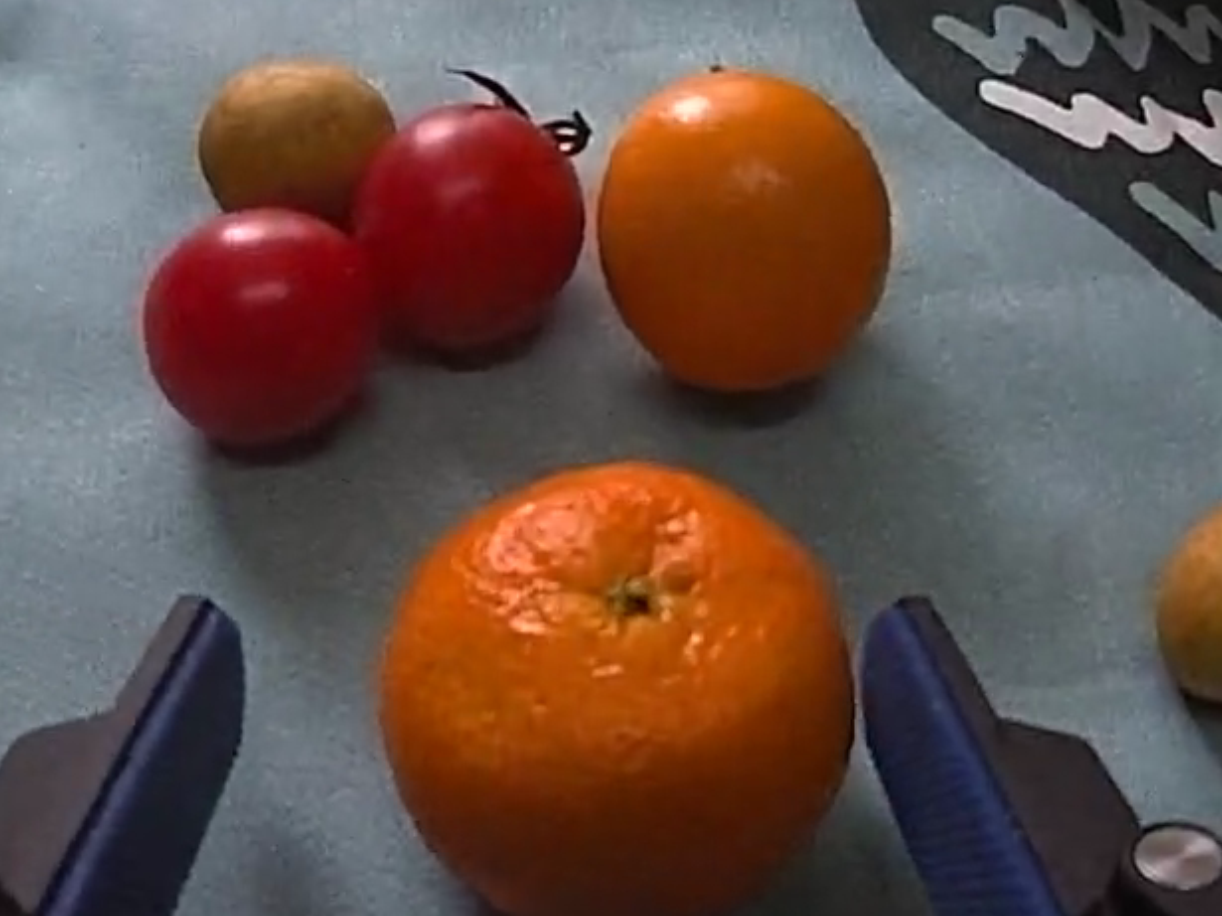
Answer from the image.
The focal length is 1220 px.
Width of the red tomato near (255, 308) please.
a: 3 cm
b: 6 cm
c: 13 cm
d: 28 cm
a
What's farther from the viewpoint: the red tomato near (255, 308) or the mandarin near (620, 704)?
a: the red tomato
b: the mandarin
a
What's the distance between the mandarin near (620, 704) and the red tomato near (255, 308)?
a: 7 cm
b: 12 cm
a
